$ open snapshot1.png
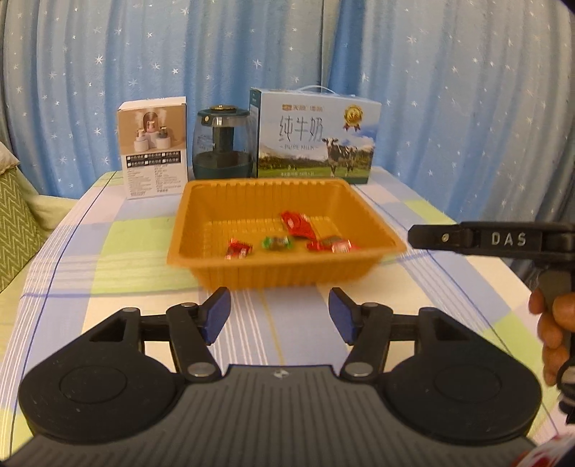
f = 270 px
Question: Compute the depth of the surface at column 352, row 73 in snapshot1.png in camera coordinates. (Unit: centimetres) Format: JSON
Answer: {"result_cm": 66.4}

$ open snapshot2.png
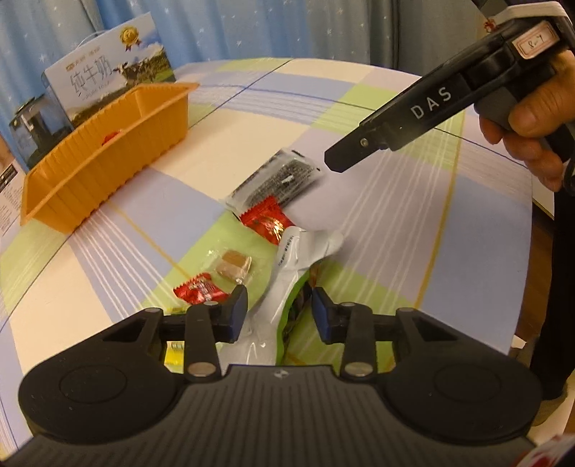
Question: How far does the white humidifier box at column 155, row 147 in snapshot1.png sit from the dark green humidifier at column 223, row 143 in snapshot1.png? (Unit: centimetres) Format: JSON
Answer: {"result_cm": 13.1}

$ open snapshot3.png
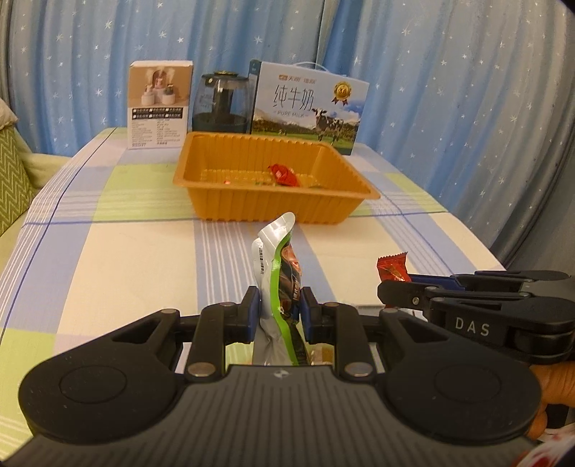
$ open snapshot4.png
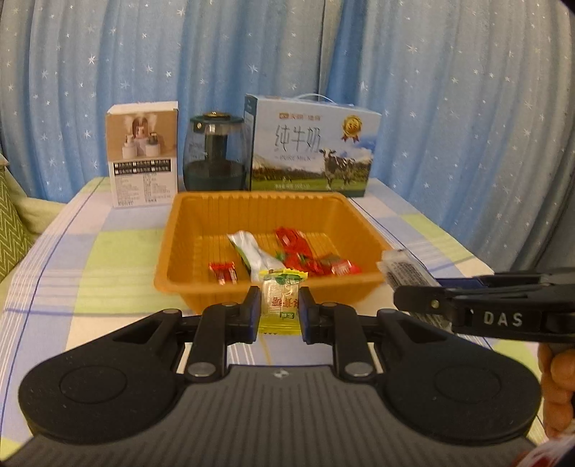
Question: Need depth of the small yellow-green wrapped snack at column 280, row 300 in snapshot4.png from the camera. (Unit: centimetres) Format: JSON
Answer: {"result_cm": 14.6}

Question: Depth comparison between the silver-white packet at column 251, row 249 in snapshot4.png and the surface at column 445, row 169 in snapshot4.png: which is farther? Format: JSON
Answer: {"result": "surface at column 445, row 169 in snapshot4.png"}

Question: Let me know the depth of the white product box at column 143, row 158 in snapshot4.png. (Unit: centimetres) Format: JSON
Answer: {"result_cm": 41.9}

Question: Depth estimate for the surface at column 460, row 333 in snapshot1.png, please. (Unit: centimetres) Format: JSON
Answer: {"result_cm": 6.9}

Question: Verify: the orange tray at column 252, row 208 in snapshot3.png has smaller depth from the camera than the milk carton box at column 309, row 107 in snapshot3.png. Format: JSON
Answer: {"result": true}

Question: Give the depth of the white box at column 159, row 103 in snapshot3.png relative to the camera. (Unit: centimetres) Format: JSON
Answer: {"result_cm": 46.4}

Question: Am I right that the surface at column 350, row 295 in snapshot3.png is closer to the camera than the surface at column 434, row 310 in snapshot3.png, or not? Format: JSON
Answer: {"result": false}

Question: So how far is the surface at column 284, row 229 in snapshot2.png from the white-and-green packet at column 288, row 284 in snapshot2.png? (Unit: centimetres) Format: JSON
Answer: {"result_cm": 4.9}

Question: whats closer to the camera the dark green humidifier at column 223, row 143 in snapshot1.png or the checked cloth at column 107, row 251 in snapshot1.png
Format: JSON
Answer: {"result": "checked cloth"}

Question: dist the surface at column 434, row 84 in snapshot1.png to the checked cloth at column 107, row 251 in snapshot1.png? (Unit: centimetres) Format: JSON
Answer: {"result_cm": 92.3}

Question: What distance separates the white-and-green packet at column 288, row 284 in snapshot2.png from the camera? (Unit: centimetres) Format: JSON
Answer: {"result_cm": 14.8}

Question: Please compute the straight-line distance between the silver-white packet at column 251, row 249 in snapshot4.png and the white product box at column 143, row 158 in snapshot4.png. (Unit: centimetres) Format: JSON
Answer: {"result_cm": 26.4}

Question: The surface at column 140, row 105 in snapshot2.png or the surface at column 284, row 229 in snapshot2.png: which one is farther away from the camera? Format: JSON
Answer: {"result": "surface at column 140, row 105 in snapshot2.png"}

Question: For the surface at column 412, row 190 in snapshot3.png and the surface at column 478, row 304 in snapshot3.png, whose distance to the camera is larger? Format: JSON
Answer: {"result": "surface at column 412, row 190 in snapshot3.png"}

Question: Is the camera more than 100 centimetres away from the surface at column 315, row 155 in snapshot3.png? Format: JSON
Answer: {"result": false}

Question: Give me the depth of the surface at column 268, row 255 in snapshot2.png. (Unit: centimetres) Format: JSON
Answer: {"result_cm": 19.9}

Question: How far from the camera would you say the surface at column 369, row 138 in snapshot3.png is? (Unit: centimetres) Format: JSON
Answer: {"result_cm": 84.1}

